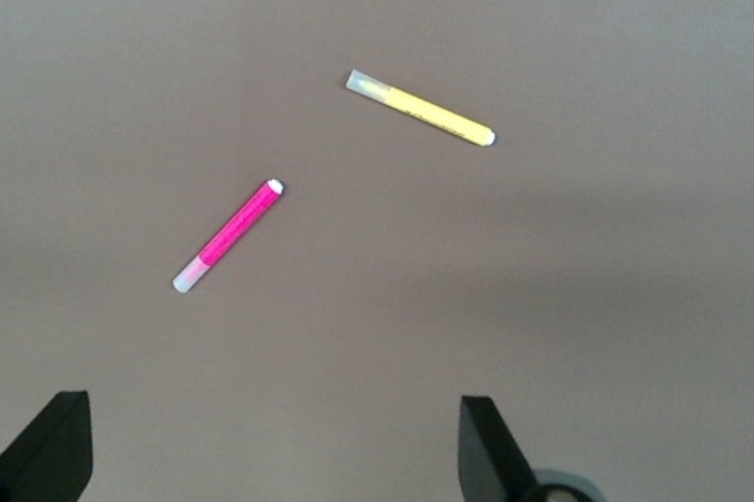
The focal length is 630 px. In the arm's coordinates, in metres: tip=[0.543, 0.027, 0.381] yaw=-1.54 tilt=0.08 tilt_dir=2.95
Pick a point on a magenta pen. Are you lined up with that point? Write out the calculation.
Magenta pen: pixel (272, 188)
Where the gripper would land: (314, 167)
Gap right in the image ≈ -0.037 m
Gap up in the image ≈ -0.017 m
Image right, in the arm's axes = (cos(yaw), sin(yaw)) = (cos(-1.54), sin(-1.54)) = (0.031, -1.000)
Image up, in the arm's axes = (-sin(yaw), cos(yaw)) = (1.000, 0.031)
Move = gap right * image right + gap up * image up = -0.037 * (0.031, -1.000) + (-0.017) * (1.000, 0.031) = (-0.018, 0.036) m
New position = tip + move = (0.543, 0.027) + (-0.018, 0.036) = (0.525, 0.063) m
Length of the move = sqrt((-0.018)^2 + 0.036^2) = 0.040 m
Lined up (within 0.02 m)? 0.040 >= 0.02, so no
